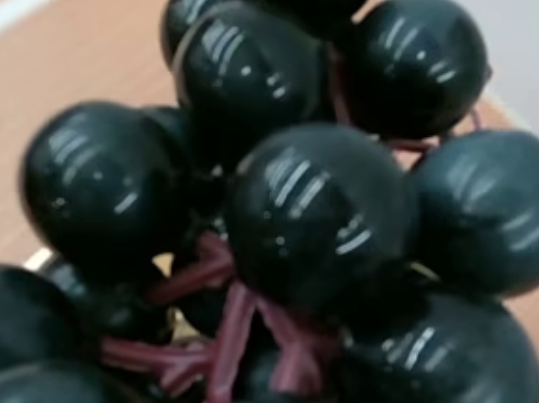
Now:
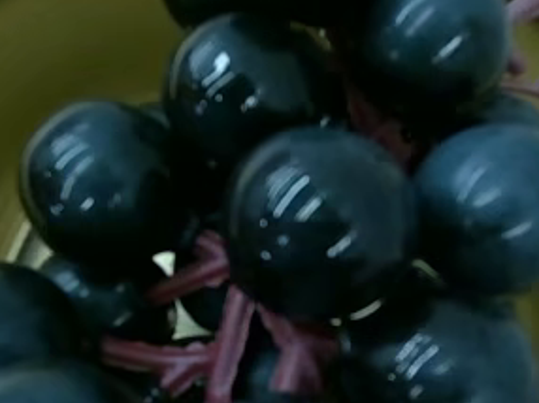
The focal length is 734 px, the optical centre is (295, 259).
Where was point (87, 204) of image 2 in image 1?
moved
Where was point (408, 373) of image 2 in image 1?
moved
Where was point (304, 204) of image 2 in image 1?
moved
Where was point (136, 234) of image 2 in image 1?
on the gripper
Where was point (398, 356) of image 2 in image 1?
moved
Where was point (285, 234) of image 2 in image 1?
moved
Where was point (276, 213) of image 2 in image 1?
moved
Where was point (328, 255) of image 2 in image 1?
moved
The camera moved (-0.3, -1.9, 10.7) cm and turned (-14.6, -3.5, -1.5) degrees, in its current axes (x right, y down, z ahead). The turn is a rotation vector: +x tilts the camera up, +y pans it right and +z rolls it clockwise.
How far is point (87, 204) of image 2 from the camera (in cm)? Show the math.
Match in image 1: it moved, so can't triangulate
Depth by eye ~ 8.8 cm
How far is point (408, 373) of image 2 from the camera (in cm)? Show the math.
Match in image 1: it moved, so can't triangulate
Depth by eye ~ 8.4 cm
